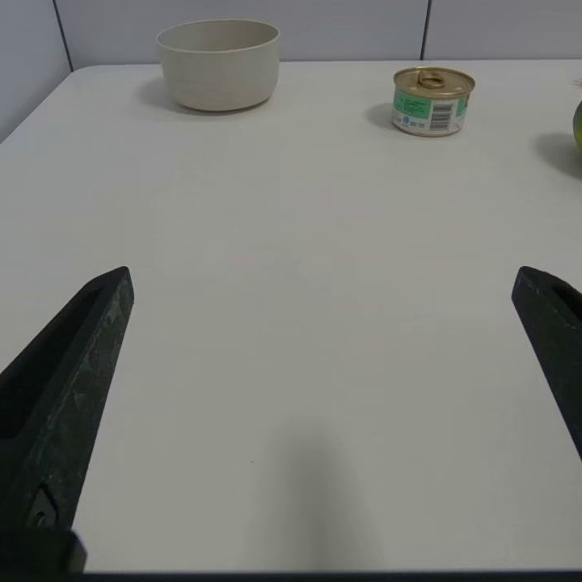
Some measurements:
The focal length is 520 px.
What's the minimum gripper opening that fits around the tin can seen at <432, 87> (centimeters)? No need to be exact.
6 centimeters.
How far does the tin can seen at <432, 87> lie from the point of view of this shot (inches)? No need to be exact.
17 inches.
